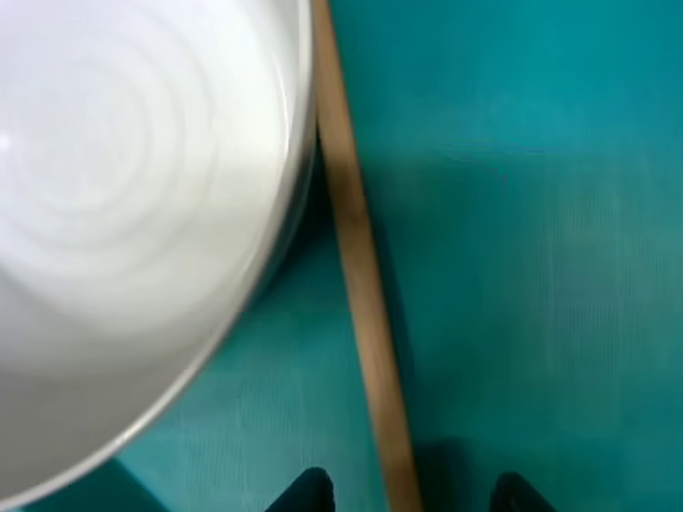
For the jaws to reach the teal tray at column 673, row 143, they need to travel 0.05 m to the right, 0.05 m up and 0.04 m forward.
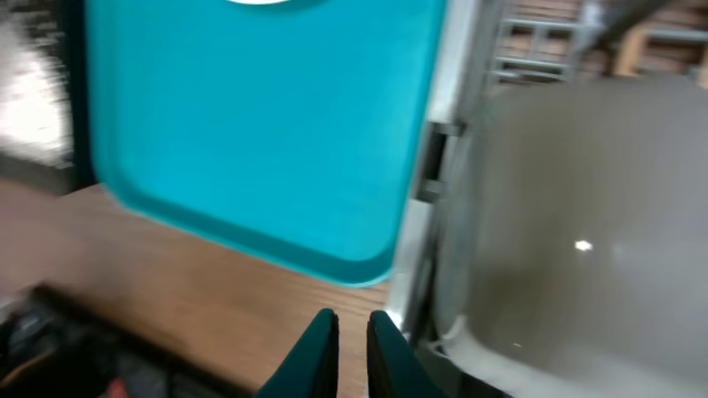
For the jaws to reach the teal tray at column 257, row 100, they need to travel 0.07 m to the left, 0.03 m up and 0.20 m forward.
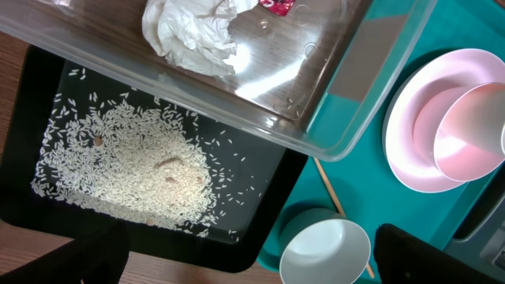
For the jaws to reach the plate at column 460, row 69, they need to travel 0.25 m to the right, 0.02 m up and 0.25 m forward.
